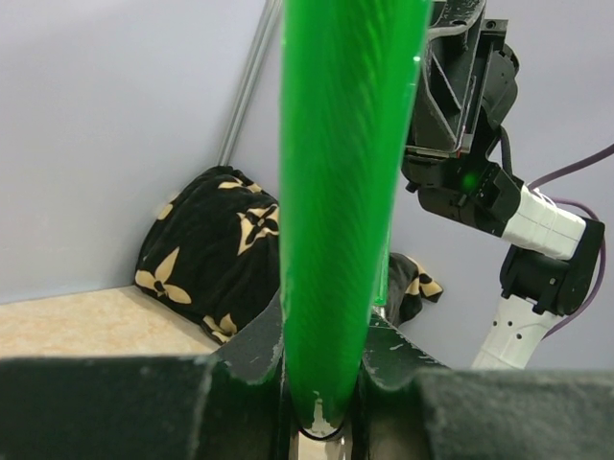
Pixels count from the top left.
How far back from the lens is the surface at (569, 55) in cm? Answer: 76.4 cm
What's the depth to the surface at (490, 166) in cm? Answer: 34.0 cm
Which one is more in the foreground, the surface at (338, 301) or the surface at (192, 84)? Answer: the surface at (338, 301)
